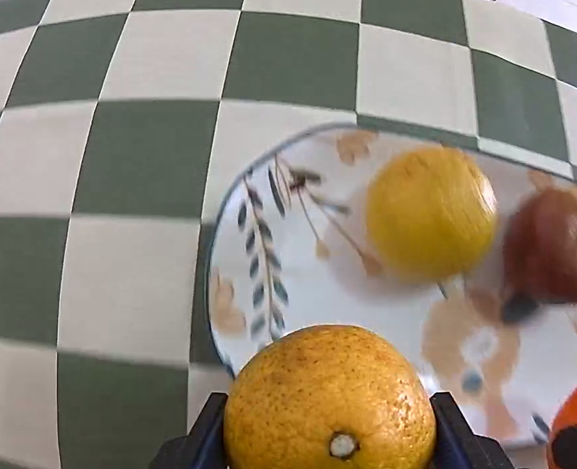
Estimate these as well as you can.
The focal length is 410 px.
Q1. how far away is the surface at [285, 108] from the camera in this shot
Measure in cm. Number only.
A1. 23.1

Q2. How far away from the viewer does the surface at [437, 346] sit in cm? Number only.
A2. 19.9

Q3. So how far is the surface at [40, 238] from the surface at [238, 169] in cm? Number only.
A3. 12.3

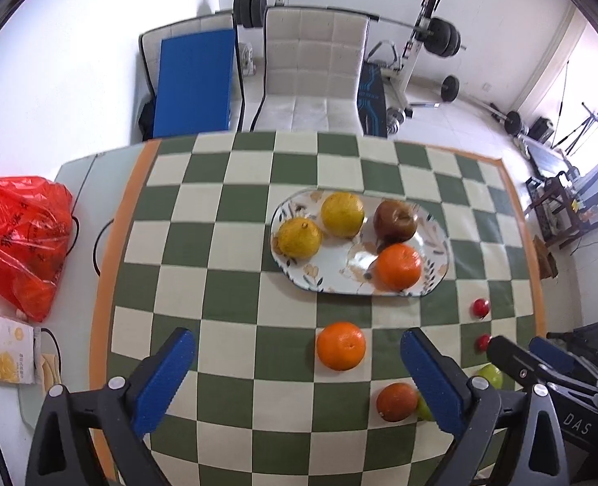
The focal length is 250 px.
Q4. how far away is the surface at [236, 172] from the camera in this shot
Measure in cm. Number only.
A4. 41.6

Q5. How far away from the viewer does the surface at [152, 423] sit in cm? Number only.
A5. 5.7

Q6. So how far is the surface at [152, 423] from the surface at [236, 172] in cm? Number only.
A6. 40.7

